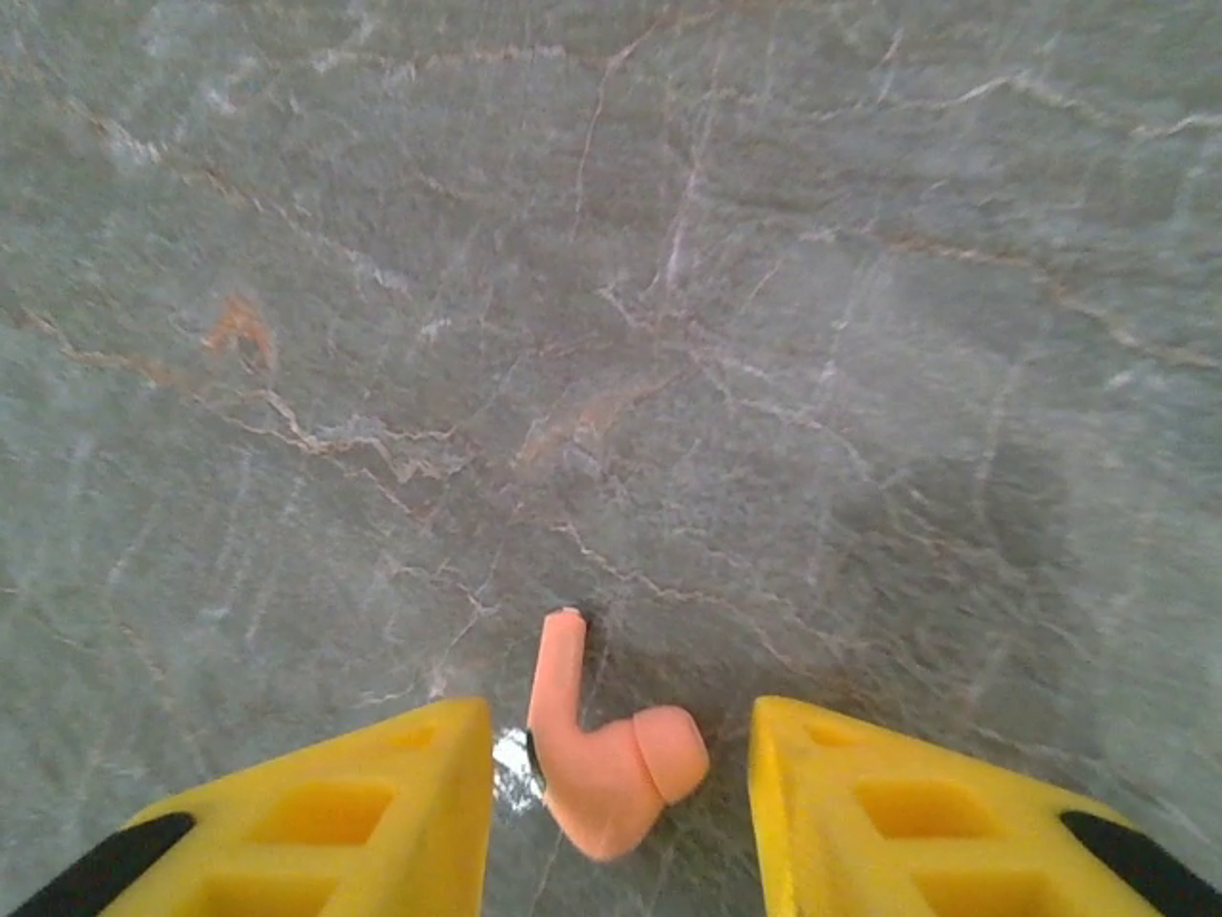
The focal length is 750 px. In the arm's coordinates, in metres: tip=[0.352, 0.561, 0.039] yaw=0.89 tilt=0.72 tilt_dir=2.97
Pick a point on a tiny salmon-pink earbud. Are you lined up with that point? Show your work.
Tiny salmon-pink earbud: at (613, 778)
Going straight down, the gripper lands at: (627, 730)
Error right in the picture: about -0.002 m
Error up in the picture: about -0.005 m
Picture right, in the arm's axes = (cos(yaw), sin(yaw)) = (cos(0.89), sin(0.89)) = (0.629, 0.777)
Picture up, in the arm's axes = (-sin(yaw), cos(yaw)) = (-0.777, 0.629)
Move = error right * picture right + error up * picture up = -0.002 * (0.629, 0.777) + (-0.005) * (-0.777, 0.629) = (0.003, -0.005) m
Goal = tip + move = (0.352, 0.561) + (0.003, -0.005) = (0.355, 0.556) m
Distance to move = sqrt(0.003^2 + (-0.005)^2) = 0.006 m
Lined up (within 0.02 m)? 0.006 < 0.02, so yes
